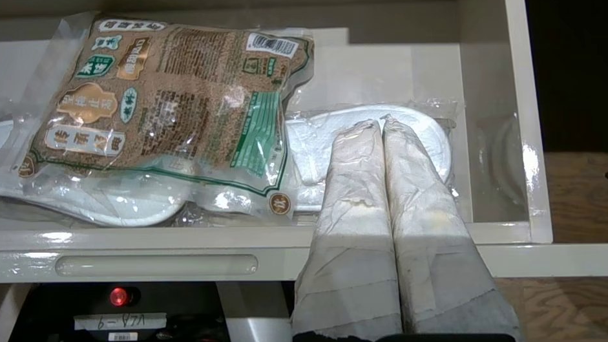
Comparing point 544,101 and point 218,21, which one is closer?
point 218,21

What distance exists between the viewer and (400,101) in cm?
45.2

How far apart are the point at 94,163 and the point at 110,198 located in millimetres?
38

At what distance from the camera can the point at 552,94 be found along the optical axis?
79.6 centimetres

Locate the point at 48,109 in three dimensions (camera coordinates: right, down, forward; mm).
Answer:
(-259, -63, 447)

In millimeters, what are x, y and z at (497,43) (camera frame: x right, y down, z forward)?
(161, -105, 326)

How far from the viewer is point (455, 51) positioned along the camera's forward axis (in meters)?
0.450

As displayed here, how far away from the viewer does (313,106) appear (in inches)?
18.23

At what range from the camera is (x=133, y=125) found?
42.7 cm

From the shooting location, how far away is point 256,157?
40.6cm

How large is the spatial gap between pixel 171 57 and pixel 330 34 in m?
0.176

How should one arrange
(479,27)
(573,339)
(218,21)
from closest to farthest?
(479,27) < (218,21) < (573,339)

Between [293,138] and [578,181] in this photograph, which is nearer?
[293,138]

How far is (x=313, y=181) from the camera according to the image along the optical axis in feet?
1.338

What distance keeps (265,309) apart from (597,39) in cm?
84.7

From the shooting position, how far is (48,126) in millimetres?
430

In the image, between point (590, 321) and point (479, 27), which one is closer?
point (479, 27)

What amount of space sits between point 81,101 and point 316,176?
0.249 metres

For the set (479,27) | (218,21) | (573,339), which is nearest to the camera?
(479,27)

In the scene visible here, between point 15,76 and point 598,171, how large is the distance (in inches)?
37.90

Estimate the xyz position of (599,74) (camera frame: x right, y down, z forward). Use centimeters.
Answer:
(61.2, -19.9, 78.8)

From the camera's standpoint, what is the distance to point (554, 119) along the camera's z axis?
786 millimetres

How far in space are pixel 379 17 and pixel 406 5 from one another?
0.034 meters
